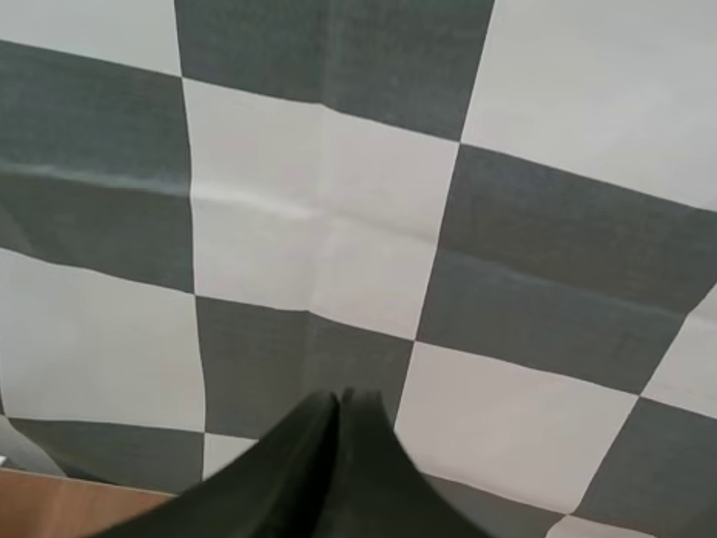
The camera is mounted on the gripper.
[INFO] pixel 645,127-pixel 10,299 closer to camera: pixel 645,127
[INFO] pixel 620,10-pixel 256,128 closer to camera: pixel 620,10
[INFO] pixel 703,383-pixel 700,255 closer to camera: pixel 700,255
[INFO] pixel 295,25 camera depth: 27.6 cm
[INFO] direct distance pixel 645,127–pixel 256,128: 19.5 cm
